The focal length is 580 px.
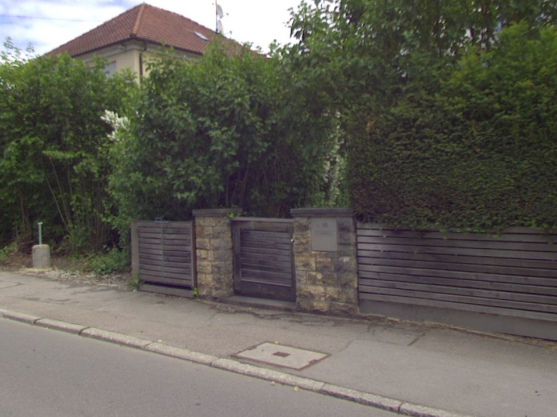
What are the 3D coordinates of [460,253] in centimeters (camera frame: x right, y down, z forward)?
(185, 45, 618)

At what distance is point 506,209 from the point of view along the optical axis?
5753 mm

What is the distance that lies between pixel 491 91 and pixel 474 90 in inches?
6.7

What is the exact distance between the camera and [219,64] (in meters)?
8.20

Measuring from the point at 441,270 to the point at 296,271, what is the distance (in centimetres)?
182

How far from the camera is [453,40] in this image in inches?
264

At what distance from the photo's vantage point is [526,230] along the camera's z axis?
5.77 metres

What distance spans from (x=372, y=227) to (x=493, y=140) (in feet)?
5.28

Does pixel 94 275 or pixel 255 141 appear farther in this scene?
pixel 94 275

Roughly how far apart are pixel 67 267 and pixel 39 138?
11.2ft

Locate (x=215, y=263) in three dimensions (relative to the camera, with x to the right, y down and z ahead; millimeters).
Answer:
(-886, 739, 8045)

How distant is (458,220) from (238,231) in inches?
120

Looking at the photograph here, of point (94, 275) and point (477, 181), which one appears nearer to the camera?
point (477, 181)

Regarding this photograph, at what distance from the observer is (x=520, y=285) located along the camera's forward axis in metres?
5.89

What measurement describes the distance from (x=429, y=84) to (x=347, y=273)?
222cm

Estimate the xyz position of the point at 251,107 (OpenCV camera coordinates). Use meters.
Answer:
(-0.39, -1.37, 8.03)

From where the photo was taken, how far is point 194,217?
9.04 m

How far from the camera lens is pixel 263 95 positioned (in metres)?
8.91

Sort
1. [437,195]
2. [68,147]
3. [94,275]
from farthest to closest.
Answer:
[68,147], [94,275], [437,195]

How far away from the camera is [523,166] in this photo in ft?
18.6

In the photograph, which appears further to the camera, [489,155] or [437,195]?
[437,195]

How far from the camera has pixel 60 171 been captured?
1473 centimetres

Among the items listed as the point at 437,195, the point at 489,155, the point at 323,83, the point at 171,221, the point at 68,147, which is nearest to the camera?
the point at 489,155
